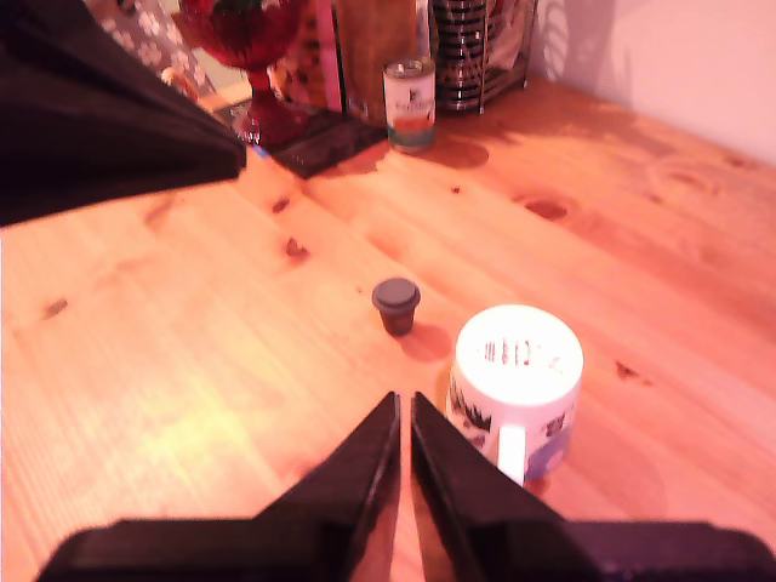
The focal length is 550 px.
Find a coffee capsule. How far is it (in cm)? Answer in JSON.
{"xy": [395, 302], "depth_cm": 39.7}
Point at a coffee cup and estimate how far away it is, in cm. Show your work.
Pixel: (518, 365)
Opposite edges: (450, 379), (575, 406)
Apparent size = √((575 - 450)² + (406 - 379)²) = 128 px
True size ≈ 6.6 cm
Depth = focal length · true size / apparent size = 550 · 6.6 / 128 = 28.4 cm
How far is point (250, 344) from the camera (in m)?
0.43
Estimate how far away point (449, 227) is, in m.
0.52
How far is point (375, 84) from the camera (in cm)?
63.4
